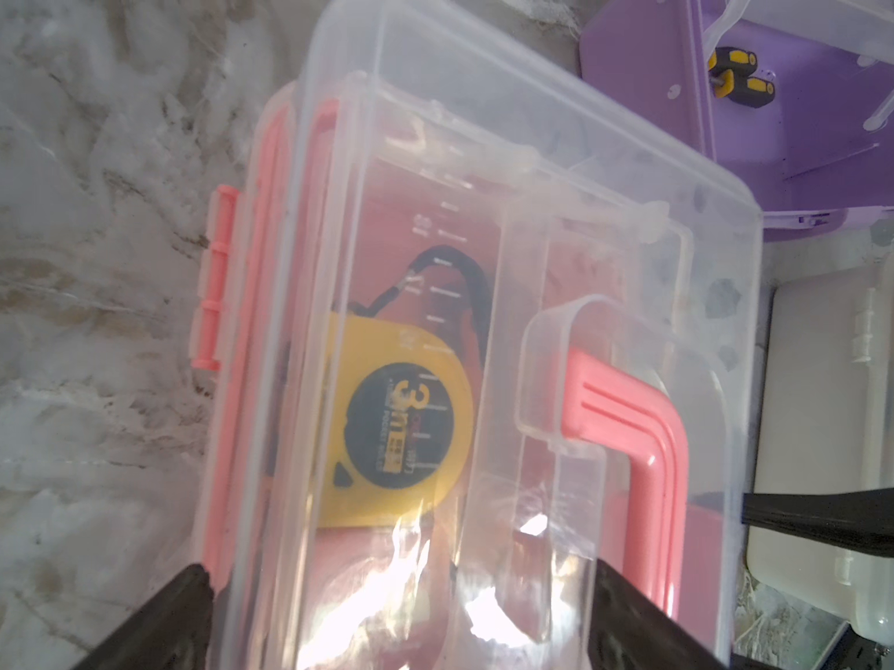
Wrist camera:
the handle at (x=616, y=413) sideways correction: Right 5.2 centimetres.
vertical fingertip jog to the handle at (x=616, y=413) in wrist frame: Up 3.6 centimetres.
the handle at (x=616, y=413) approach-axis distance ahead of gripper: 1.4 centimetres.
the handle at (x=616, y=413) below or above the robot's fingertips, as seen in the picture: Above.
